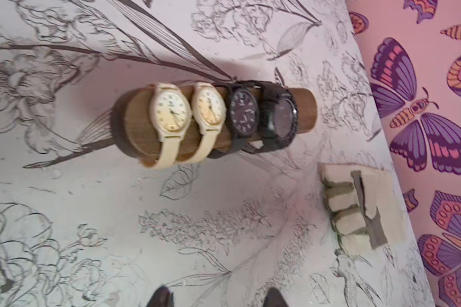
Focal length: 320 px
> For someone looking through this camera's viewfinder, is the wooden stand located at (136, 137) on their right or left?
Left
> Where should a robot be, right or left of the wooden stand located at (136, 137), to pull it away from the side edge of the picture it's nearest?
Right
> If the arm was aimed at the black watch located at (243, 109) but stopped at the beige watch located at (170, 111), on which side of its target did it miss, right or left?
Left
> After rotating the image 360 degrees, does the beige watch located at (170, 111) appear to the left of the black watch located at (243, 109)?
Yes
